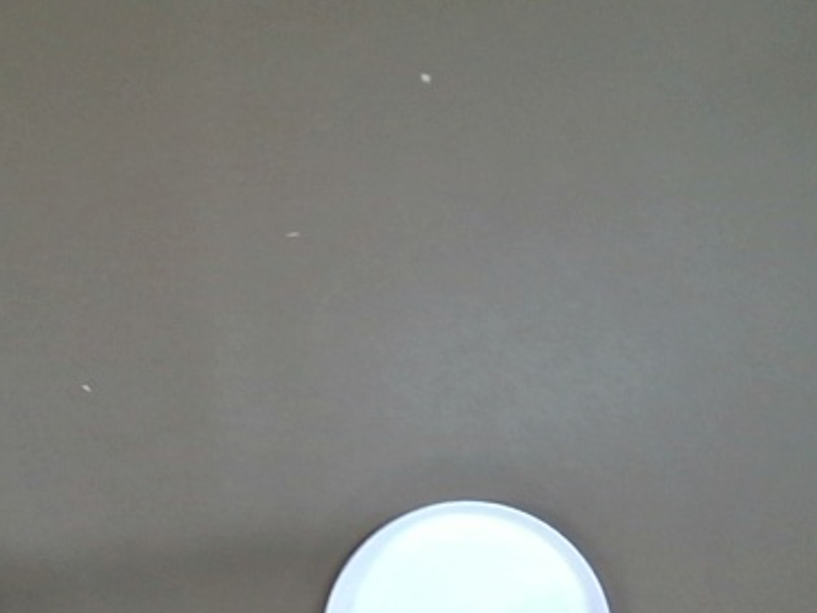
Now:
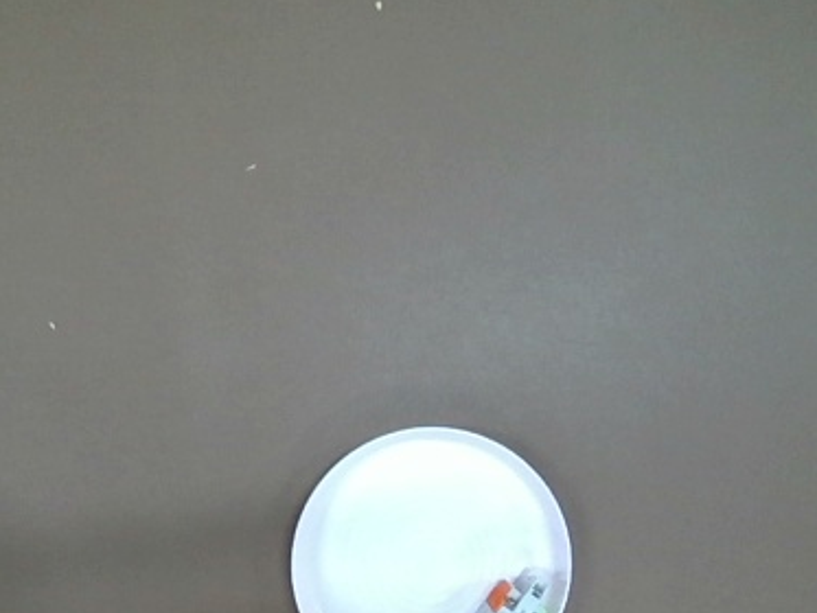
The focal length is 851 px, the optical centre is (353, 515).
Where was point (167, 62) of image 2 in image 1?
[212, 129]
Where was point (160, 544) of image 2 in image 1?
[188, 612]
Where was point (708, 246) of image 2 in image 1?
[757, 323]
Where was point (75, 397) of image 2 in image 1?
[107, 460]
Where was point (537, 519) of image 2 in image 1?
[577, 598]
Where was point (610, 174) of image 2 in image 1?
[657, 248]
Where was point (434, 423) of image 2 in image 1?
[474, 497]
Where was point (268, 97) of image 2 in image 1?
[312, 165]
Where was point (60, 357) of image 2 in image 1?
[93, 420]
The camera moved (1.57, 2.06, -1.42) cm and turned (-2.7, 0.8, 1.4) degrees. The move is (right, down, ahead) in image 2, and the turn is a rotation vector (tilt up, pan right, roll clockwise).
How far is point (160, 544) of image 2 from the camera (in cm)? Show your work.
Same point in image 1: (188, 612)
Lens distortion: small
With the camera's turn undone = (188, 612) rotated by (2.7, -0.8, -1.4) degrees = (178, 576)
Parallax in y = 576 − 544 = 32 px
Pixels from centre = 576 − 515 = 61 px
Depth = (focal length × move down − pixels from centre × move ahead) ÷ parallax = (851 × 2.06 − 61 × (-1.42)) ÷ 32 = (1753.06 − (-86.62)) ÷ 32 = 1839.68 ÷ 32 = 57.5 cm
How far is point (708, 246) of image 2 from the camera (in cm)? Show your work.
Same point in image 1: (757, 323)
Lens distortion: small
With the camera's turn undone = (757, 323) rotated by (2.7, -0.8, -1.4) degrees = (742, 272)
Parallax in x = 742 − 708 = 34 px
Pixels from centre = 742 − 353 = 389 px
Depth = (focal length × move right − pixels from centre × move ahead) ÷ parallax = (851 × 1.57 − 389 × (-1.42)) ÷ 34 = (1336.07 − (-552.38)) ÷ 34 = 1888.45 ÷ 34 = 55.5 cm
